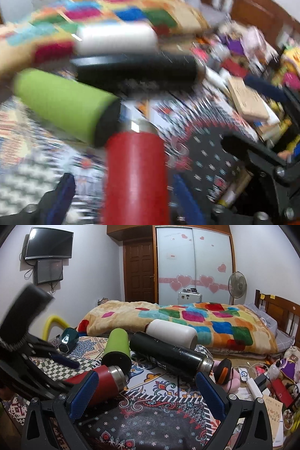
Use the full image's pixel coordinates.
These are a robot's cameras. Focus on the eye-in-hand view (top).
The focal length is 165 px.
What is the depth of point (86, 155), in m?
0.20
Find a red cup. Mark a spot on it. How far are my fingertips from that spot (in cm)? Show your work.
Where the fingertips would meet: at (125, 175), depth ≈ 13.1 cm
Red cup: at (136, 195), depth ≈ 10.8 cm
Forward = object depth − fingertip depth = 10.8 − 13.1 = -2.3 cm
Right of the fingertips ≈ 0.7 cm
Down from the fingertips ≈ 0.9 cm
Straight-line distance = √(forward² + right² + down²) = √((-2.3)² + 0.7² + 0.9²) = 2.6 cm
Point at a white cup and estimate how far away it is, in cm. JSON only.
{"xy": [116, 37], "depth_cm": 23.6}
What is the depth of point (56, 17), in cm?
52.4
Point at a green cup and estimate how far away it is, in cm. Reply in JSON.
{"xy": [66, 104], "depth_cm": 17.1}
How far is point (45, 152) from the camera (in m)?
0.20
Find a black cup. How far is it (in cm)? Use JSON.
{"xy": [138, 70], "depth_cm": 21.9}
